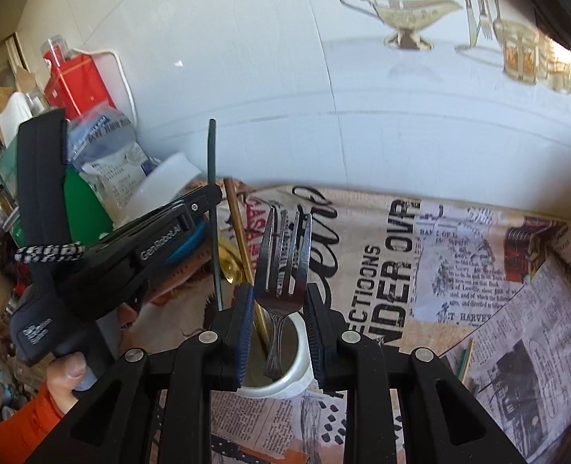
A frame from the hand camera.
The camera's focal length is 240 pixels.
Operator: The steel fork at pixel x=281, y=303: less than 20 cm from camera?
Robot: yes
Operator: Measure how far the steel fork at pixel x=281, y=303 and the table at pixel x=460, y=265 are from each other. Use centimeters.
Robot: As the crow flies, the steel fork at pixel x=281, y=303 to the table at pixel x=460, y=265 is 29.5 cm.
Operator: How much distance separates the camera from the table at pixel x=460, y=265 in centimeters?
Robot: From where the picture was taken, the table at pixel x=460, y=265 is about 27.6 cm away.
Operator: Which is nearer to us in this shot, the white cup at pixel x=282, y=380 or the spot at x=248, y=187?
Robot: Between the white cup at pixel x=282, y=380 and the spot at x=248, y=187, the one closer to the camera is the white cup at pixel x=282, y=380.
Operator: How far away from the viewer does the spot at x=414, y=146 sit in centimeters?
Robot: Along the camera's viewing axis, the spot at x=414, y=146 is 27.0 cm out.
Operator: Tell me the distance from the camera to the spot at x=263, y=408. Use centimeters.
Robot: The spot at x=263, y=408 appears at a camera distance of 22.4 cm.
